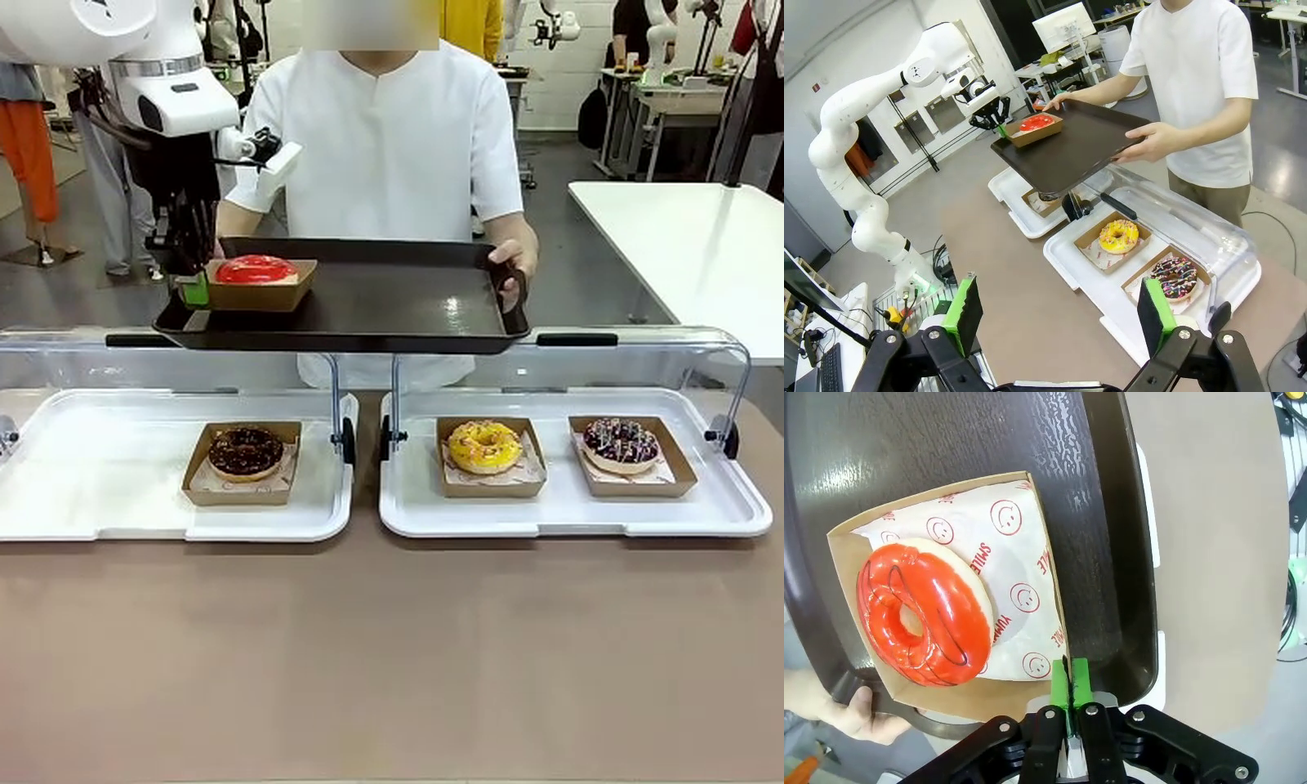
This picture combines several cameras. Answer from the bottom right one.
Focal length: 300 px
[INFO] the box at column 1030, row 514 z distance from camera: 134 mm
[INFO] camera-to-donut at column 924, row 613 distance: 133 mm
[INFO] the point at column 883, row 597 distance from viewpoint: 141 mm
[INFO] deeper object, the point at column 882, row 749 vs the point at column 1202, row 408: The point at column 882, row 749
[INFO] depth to the point at column 1229, row 724: 496 mm
[INFO] the point at column 1016, row 659 z-depth: 175 mm
[INFO] depth to the point at column 1254, row 542: 362 mm
